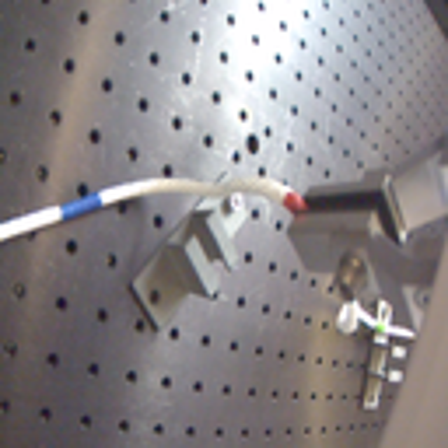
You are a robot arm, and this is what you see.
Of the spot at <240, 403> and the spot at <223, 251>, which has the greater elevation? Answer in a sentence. It's the spot at <223, 251>.
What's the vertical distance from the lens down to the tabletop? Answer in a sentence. It's 20.5 cm up.
